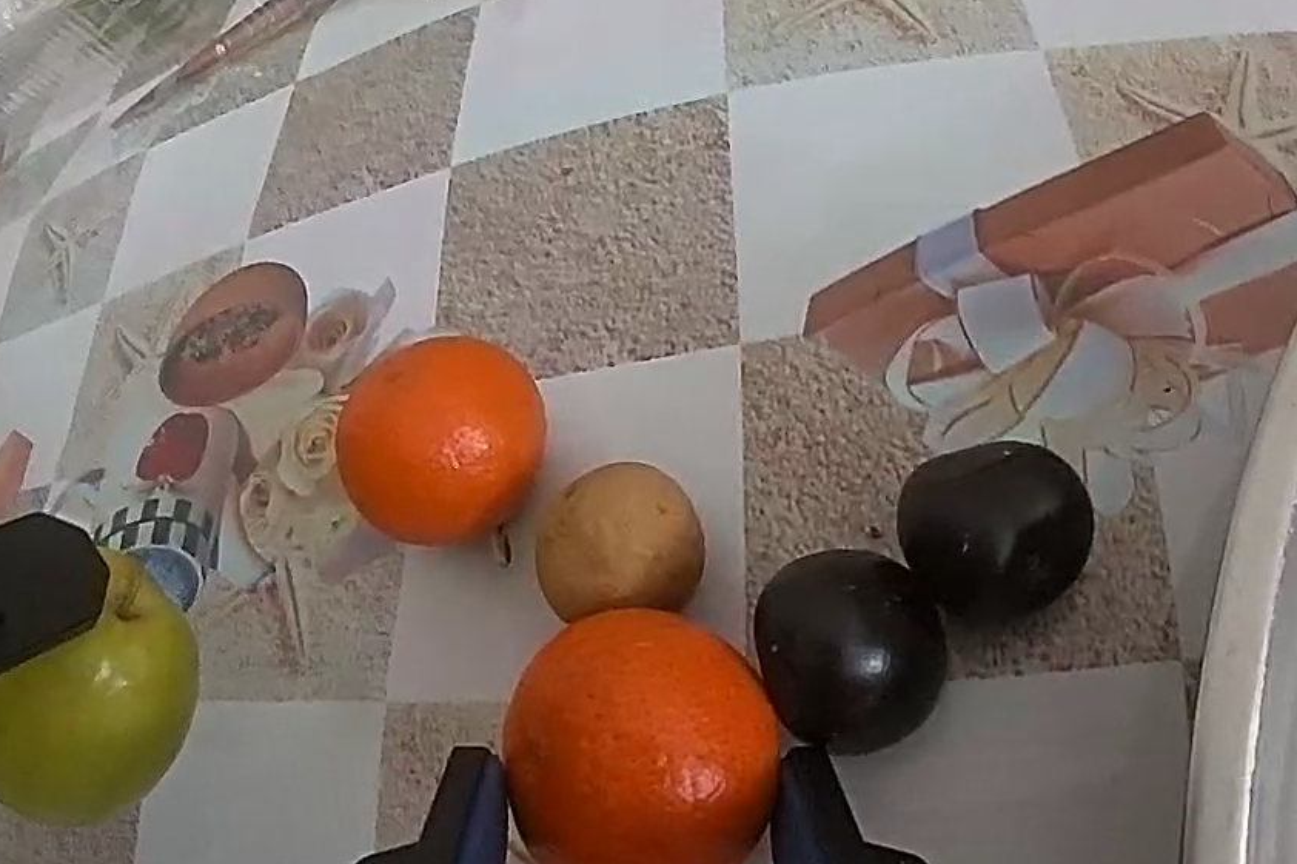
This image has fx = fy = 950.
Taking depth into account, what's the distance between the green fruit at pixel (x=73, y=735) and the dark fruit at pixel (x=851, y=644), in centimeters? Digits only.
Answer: 10.9
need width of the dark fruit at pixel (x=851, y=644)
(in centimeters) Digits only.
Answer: 2.4
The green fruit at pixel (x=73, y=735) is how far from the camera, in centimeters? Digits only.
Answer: 11.8
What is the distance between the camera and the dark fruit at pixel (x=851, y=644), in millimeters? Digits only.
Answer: 114
